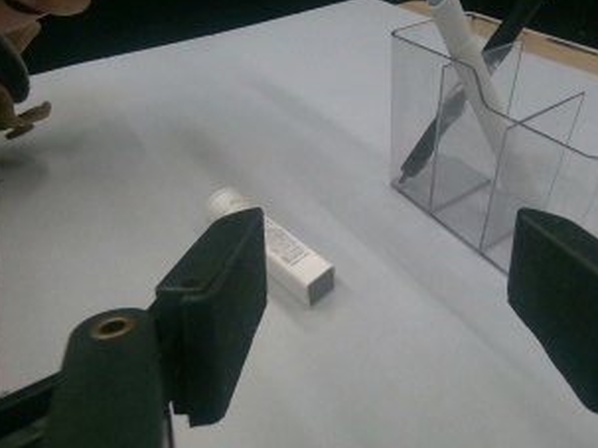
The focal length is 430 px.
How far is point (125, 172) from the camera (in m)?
0.316
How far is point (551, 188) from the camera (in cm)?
18.0
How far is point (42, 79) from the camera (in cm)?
45.0
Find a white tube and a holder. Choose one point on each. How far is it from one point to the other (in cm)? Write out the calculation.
White tube: at (300, 269), depth ≈ 21.1 cm
Holder: at (585, 109), depth ≈ 21.6 cm
Offset across the image ≈ 16.4 cm
Depth offset = 21.6 - 21.1 = 0.5 cm
Total distance = √(offset across the image² + depth offset²) = √(16.4² + 0.5²) = 16.4 cm
